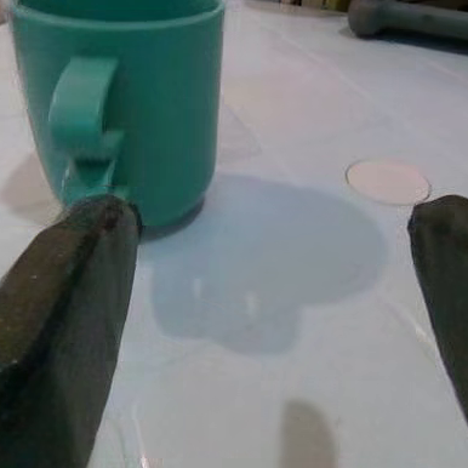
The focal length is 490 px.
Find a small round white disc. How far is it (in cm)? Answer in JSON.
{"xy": [387, 178], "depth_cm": 28.1}
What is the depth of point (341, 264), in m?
0.217
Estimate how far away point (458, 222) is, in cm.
8.5
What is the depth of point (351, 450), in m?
0.150
